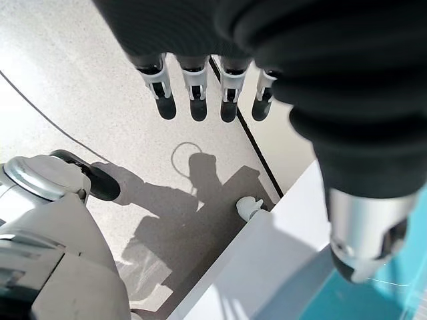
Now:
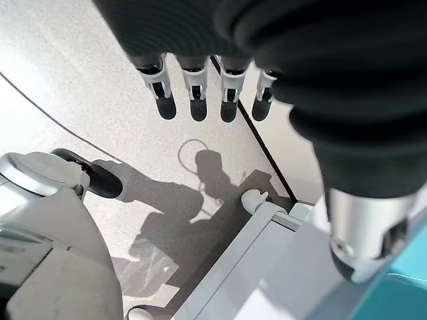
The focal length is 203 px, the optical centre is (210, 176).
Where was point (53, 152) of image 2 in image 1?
[53, 153]
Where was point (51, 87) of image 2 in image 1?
[54, 88]
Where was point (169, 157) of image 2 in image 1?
[168, 161]
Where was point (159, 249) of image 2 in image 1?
[153, 252]
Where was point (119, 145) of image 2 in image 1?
[119, 148]
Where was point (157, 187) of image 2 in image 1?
[154, 191]
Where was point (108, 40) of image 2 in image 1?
[114, 46]
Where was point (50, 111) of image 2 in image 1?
[52, 112]
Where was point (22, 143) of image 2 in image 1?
[22, 143]
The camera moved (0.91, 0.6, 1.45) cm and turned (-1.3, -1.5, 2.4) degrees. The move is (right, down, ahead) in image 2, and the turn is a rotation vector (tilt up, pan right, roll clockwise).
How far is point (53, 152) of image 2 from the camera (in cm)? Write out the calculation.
Same point in image 1: (53, 153)
Lens distortion: small
Corrected for the turn = (53, 153) rotated by (1.3, 1.5, -2.4) degrees = (60, 155)
Shift in x = 60 − 53 = 7 px, too small to triangulate
Estimated depth ≈ 54.8 cm
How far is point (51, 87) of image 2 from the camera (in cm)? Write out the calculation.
Same point in image 1: (54, 88)
Lens distortion: small
Corrected for the turn = (54, 88) rotated by (1.3, 1.5, -2.4) degrees = (57, 91)
Shift in x = 57 − 51 = 6 px, too small to triangulate
Estimated depth ≈ 54.2 cm
